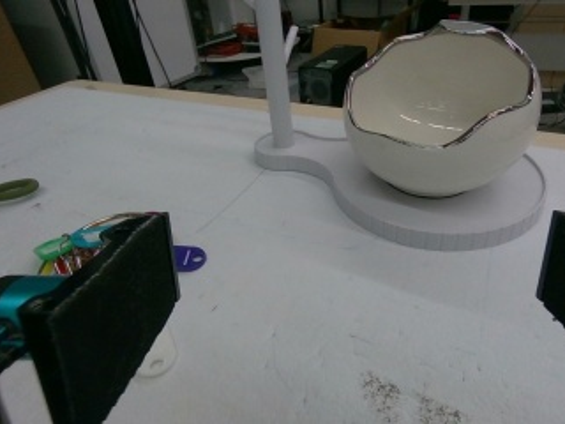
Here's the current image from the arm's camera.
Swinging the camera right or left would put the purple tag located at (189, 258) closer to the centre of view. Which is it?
left
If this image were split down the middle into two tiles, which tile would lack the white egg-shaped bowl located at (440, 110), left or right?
left
